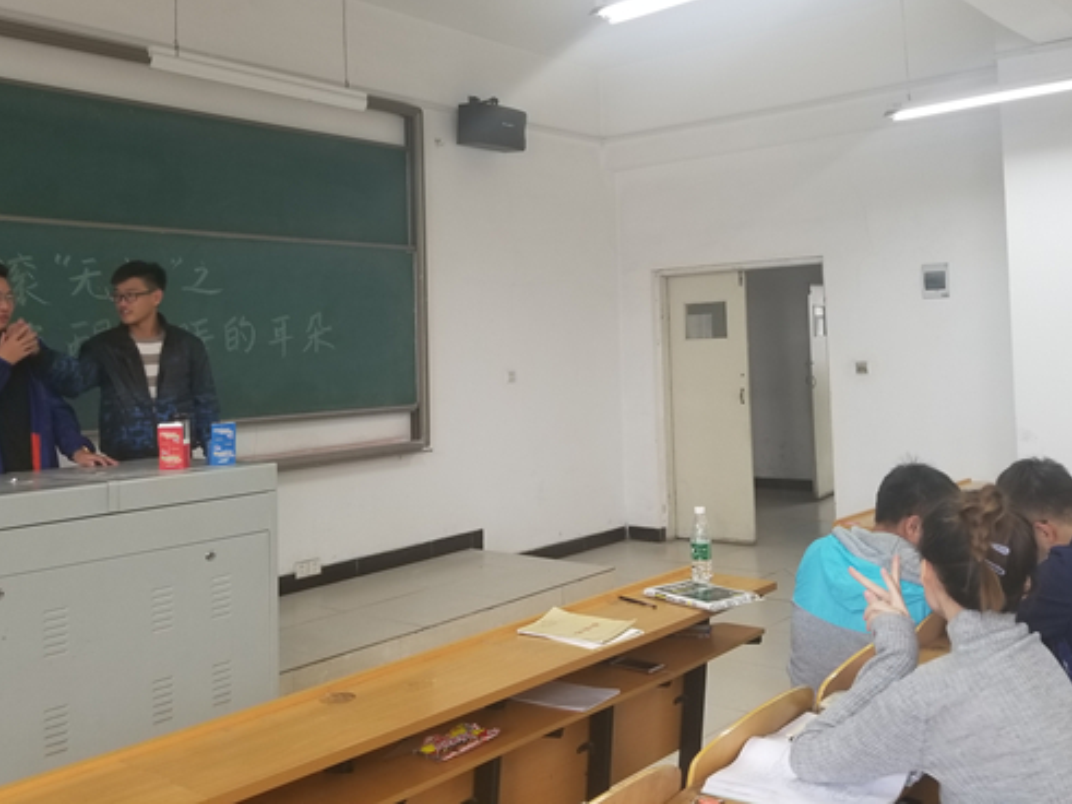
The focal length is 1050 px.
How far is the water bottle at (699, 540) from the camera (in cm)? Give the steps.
Opposite edges: (699, 505), (701, 583)
Physical size ~ 23.2 cm
Apparent size = sqrt((701 - 699)**2 + (583 - 505)**2) = 78 px
Depth = focal length * physical size / apparent size = 1050 * 23.2 / 78 = 312.3 cm
